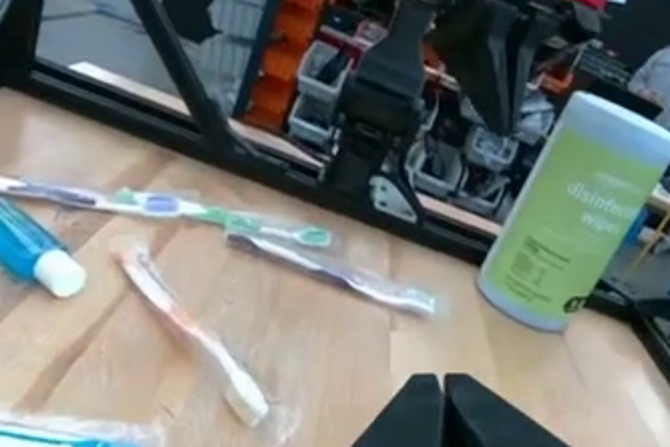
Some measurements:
Operator: Along the direction of approach, how far does the white-capped teal tube at (x=9, y=234) lie ahead of the tips?
Robot: Approximately 0.291 m.
Operator: L/R offset to the white-capped teal tube at (x=9, y=234) from the tips?
Robot: Left 0.239 m.
